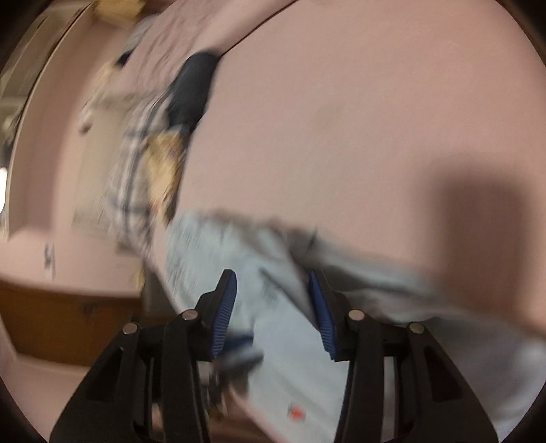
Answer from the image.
- Out of the plaid cloth near 133,170 and the spot at 180,199, which is closer in?
- the spot at 180,199
- What's the front-to-back distance from the spot at 253,220 to the spot at 216,85, relative to the camera?
- roughly 187 millimetres
- From this vantage point, how far off is the spot at 404,78?
- roughly 99 millimetres
- camera to the spot at 323,240 distance pls
- roughly 144 millimetres
